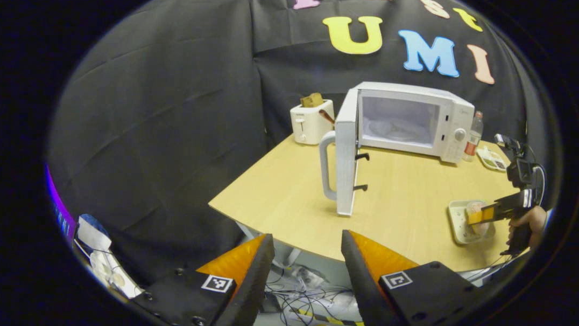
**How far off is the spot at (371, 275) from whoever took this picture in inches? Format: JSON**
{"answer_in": 2.8}

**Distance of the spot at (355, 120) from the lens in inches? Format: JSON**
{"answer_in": 10.2}

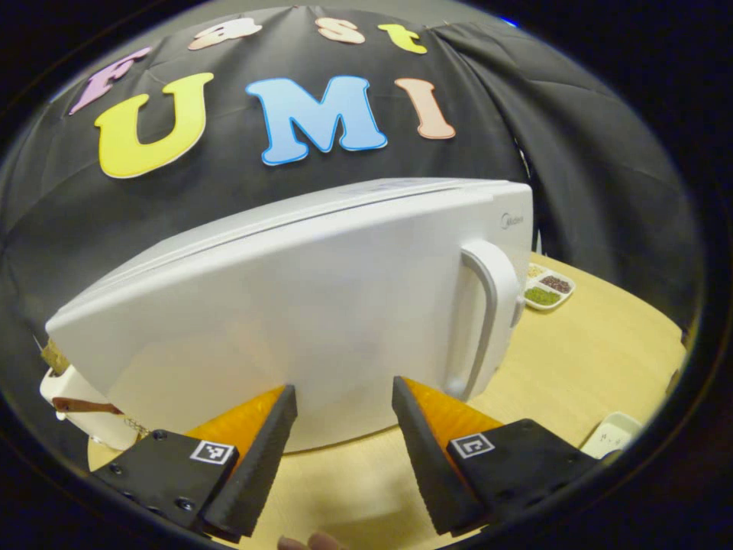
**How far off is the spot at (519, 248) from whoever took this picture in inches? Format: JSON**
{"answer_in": 7.4}

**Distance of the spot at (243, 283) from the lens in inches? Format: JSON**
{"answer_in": 4.4}

